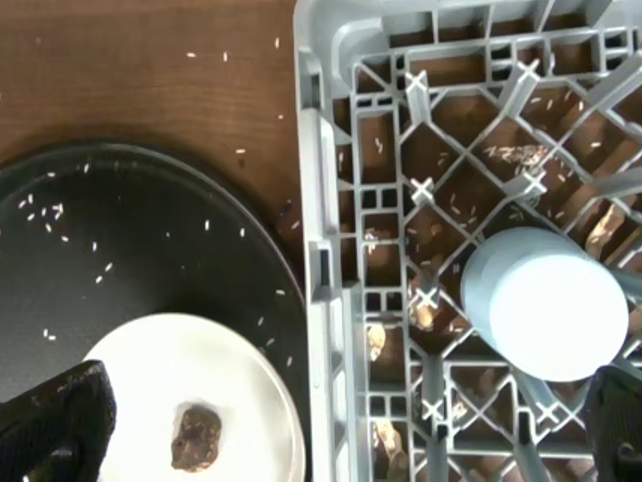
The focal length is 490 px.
Distance between end-effector fingertips and the light-blue cup?
Options: 14.3cm | 6.5cm
14.3cm
